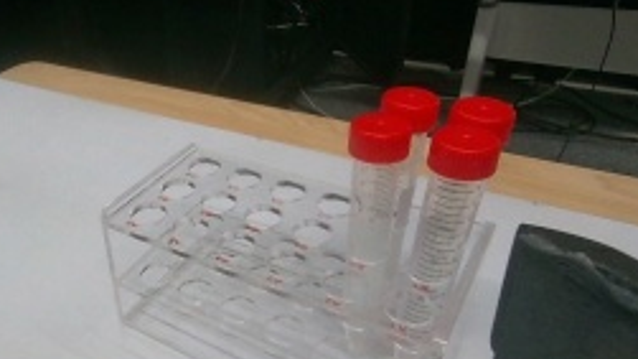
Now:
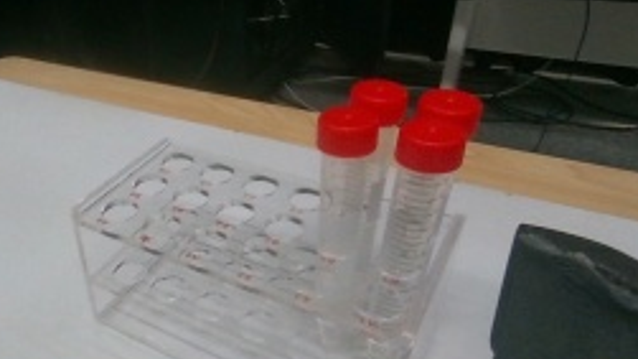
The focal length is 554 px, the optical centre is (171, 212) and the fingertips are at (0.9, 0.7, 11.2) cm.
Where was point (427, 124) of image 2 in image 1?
[461, 131]
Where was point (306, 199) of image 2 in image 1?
[334, 205]
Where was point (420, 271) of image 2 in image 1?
[450, 277]
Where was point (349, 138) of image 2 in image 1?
[382, 144]
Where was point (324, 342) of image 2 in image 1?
[350, 348]
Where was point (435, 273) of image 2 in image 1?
[466, 280]
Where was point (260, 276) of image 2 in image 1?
[287, 280]
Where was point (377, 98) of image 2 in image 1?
[409, 104]
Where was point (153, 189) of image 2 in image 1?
[181, 193]
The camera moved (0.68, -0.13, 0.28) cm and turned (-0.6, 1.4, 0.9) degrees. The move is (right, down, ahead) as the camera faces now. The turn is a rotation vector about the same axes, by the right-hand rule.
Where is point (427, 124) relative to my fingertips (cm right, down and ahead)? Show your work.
Same point in image 1: (461, 131)
Lens distortion: small, but the point shifts too little to triangulate reliably
Depth ≈ 18.5 cm
Right of the camera = (x - centre x) × depth / focal length = (427 - 171) × 18.5 / 554 = 8.5 cm
Down from the camera = (y - centre y) × depth / focal length = (124 - 212) × 18.5 / 554 = -2.9 cm
From the fingertips = (right, down, depth) - fingertips = (8.5, -2.9, 18.5) - (0.9, 0.7, 11.2) = (7.6, -3.6, 7.3) cm
Between the fingers? no
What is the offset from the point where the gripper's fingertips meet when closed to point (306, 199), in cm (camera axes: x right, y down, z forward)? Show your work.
Same point in image 1: (334, 205)
Lens distortion: small, but the point shifts too little to triangulate reliably
Depth ≈ 25.9 cm
Right of the camera = (x - centre x) × depth / focal length = (306 - 171) × 25.9 / 554 = 6.3 cm
Down from the camera = (y - centre y) × depth / focal length = (199 - 212) × 25.9 / 554 = -0.6 cm
From the fingertips = (right, down, depth) - fingertips = (6.3, -0.6, 25.9) - (0.9, 0.7, 11.2) = (5.4, -1.3, 14.7) cm
Between the fingers? no
